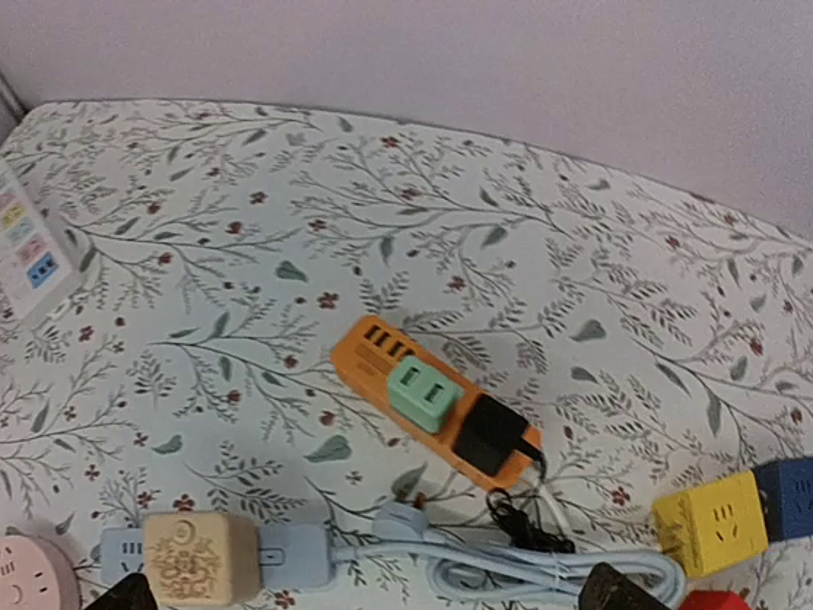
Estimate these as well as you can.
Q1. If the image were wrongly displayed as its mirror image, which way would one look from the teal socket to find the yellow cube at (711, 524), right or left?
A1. left

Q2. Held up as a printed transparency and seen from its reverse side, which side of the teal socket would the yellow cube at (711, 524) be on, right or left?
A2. left

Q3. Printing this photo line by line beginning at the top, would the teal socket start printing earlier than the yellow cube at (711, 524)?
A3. yes

